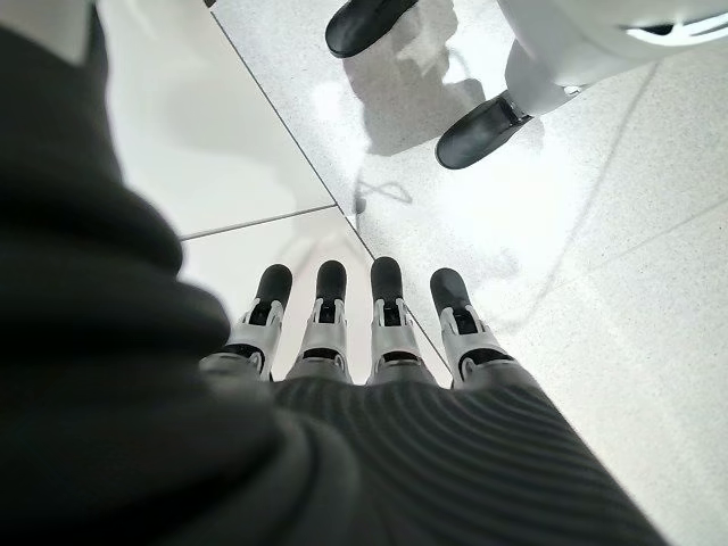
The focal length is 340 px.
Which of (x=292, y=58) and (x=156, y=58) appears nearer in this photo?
(x=156, y=58)

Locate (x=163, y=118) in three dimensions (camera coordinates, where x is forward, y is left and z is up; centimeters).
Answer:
(23.1, 11.7, 10.8)

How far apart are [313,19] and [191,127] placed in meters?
0.375

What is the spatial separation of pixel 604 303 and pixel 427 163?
32.5 cm

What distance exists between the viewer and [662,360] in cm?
47.2

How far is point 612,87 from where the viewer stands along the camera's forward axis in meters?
0.443

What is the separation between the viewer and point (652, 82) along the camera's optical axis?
16.86 inches

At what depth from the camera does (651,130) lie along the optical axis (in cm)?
43.8

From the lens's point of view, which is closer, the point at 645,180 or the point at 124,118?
the point at 124,118

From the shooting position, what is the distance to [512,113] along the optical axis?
434 mm

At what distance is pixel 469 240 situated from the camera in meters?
0.509

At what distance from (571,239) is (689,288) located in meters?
0.167

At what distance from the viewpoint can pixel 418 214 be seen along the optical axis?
1.705 ft

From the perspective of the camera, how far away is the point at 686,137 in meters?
0.427

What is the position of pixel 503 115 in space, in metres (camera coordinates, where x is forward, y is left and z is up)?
(0.441, -0.222, 0.211)

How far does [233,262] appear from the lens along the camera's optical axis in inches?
8.40

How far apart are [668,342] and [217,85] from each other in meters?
0.668

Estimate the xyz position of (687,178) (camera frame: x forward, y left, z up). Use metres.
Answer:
(0.435, -0.470, 0.130)

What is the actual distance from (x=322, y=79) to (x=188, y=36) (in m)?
0.230

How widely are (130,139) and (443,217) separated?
0.428 metres
